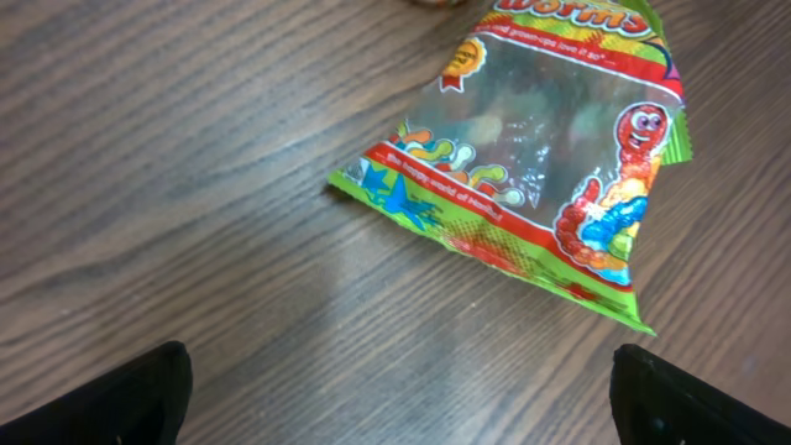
[INFO] required vertical gripper shift to the candy bag @ (512,168), wrist frame: 2.3 centimeters up.
[INFO] L/R of the candy bag @ (512,168) w.r.t. gripper: Right.
[INFO] the candy bag @ (512,168) camera distance: 15.4 centimeters.
